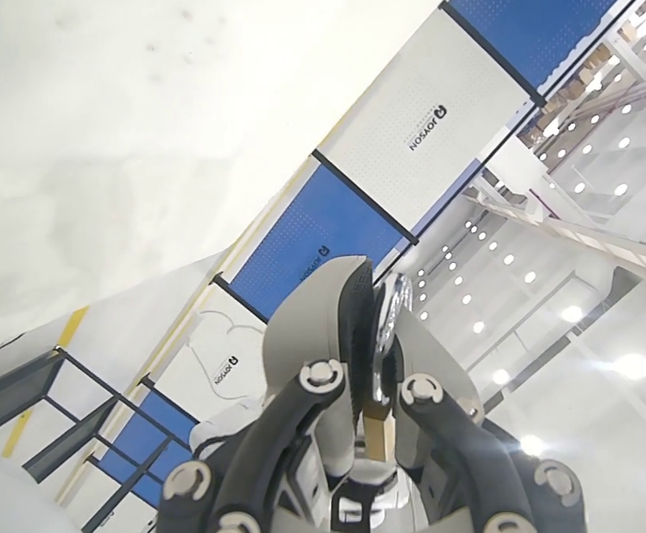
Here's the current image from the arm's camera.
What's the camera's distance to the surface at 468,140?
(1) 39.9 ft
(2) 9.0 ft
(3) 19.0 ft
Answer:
2
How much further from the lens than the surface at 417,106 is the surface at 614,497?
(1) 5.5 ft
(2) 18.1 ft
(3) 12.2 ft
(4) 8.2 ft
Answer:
4
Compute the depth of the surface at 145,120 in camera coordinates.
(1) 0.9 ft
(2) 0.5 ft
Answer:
1
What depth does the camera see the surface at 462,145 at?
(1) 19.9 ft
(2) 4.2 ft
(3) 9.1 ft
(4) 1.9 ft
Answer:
3
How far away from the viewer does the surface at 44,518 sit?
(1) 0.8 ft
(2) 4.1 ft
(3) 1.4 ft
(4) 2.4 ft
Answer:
3
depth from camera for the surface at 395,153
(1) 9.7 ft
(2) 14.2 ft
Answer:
1
